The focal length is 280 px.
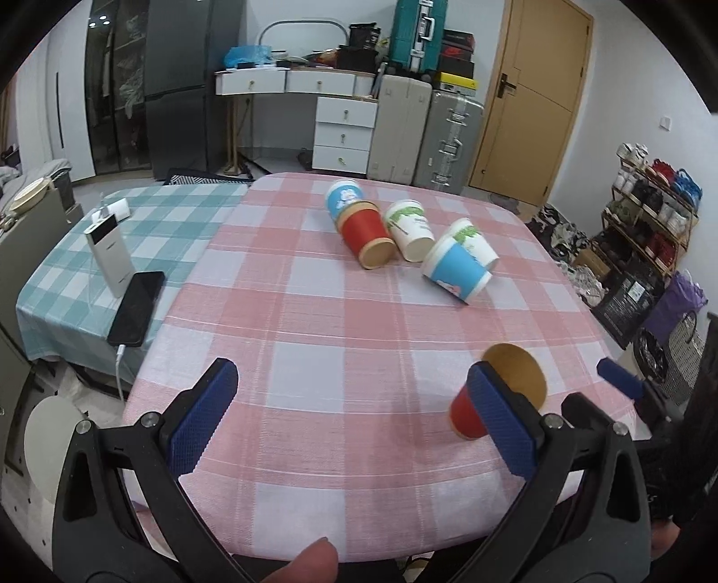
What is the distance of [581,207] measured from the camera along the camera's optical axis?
6.030 ft

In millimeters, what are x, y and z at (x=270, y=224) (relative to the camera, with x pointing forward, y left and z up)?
(450, 139, 99)

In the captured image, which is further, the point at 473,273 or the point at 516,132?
the point at 516,132

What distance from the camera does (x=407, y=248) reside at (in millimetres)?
397

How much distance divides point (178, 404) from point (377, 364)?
22.8cm

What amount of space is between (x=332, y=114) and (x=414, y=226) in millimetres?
1359

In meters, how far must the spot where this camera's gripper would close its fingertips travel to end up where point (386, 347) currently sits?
0.17

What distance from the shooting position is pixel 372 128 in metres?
1.47

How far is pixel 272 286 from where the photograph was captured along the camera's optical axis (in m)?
0.34

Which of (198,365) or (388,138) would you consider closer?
(198,365)

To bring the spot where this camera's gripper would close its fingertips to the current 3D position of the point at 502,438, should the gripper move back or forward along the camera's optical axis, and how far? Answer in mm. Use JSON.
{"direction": "back", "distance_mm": 56}

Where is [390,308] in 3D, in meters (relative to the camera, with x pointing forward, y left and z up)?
(0.342, -0.047, -0.032)

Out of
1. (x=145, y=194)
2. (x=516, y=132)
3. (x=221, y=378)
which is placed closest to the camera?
(x=221, y=378)

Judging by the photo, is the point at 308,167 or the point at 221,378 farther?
the point at 308,167

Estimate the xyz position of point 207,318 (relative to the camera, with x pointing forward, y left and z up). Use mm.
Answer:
(289, 168, -42)

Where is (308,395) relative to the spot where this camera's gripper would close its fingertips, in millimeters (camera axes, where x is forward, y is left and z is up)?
(112, 40, -72)

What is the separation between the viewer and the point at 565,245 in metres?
1.62

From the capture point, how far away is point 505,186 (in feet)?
7.19

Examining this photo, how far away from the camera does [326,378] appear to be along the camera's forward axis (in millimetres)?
260

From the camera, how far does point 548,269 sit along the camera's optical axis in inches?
18.87

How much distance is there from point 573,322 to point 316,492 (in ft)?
1.54

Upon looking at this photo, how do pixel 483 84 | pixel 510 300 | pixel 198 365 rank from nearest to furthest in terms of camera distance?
pixel 198 365 < pixel 510 300 < pixel 483 84

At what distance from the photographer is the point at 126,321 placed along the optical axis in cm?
34.0

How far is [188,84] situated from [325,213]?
63.13 inches

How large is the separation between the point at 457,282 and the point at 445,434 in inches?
7.62

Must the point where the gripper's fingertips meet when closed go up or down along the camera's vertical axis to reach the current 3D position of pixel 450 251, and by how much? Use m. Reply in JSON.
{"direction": "up", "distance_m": 0.076}

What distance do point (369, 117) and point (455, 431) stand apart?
1630 mm
